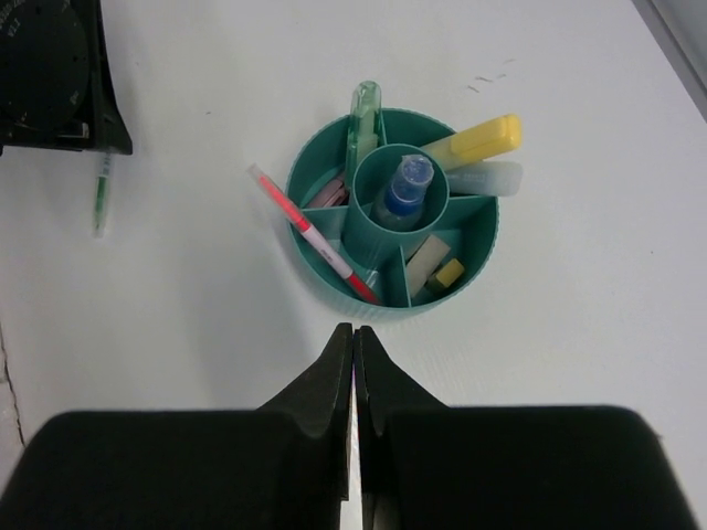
Q1. What distance is there between the smaller yellow block located at (446, 273) and point (305, 356), in inches?
A1. ~5.2 in

Q2. What distance is there between point (367, 239) and point (162, 126), in inches?
A2. ~9.4 in

Q3. What distance is there between point (289, 393) and point (103, 257), in inches?
A3. ~13.4 in

Q4. What distance is there between point (590, 94) and point (54, 212), in inches?
A4. ~20.7 in

